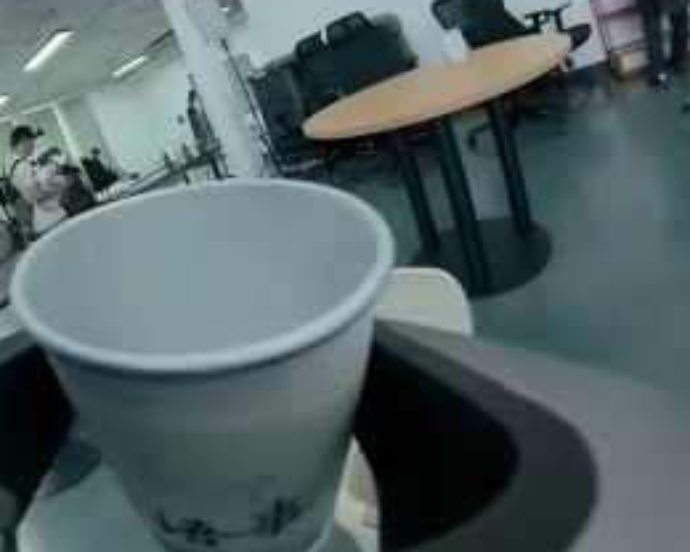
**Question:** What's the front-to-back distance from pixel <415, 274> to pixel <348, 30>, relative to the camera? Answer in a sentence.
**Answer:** The additional distance from the camera to pixel <348, 30>, beyond pixel <415, 274>, is 1.85 metres.

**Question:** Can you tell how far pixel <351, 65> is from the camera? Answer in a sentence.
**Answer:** Pixel <351, 65> lies at roughly 2.65 metres from the camera.

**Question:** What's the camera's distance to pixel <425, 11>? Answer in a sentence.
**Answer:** Measured from the camera, pixel <425, 11> is 2.89 metres away.

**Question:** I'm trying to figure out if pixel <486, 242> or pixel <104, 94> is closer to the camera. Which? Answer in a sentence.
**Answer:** Measured from the camera, the closer of pixel <486, 242> and pixel <104, 94> is pixel <486, 242>.

